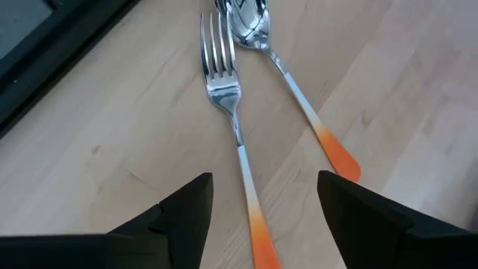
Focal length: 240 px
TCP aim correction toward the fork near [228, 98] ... 2 cm left and 2 cm up.
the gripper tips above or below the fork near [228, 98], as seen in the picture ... Below.
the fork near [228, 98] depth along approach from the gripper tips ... 8 cm.
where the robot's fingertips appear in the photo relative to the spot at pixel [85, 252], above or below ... Above.
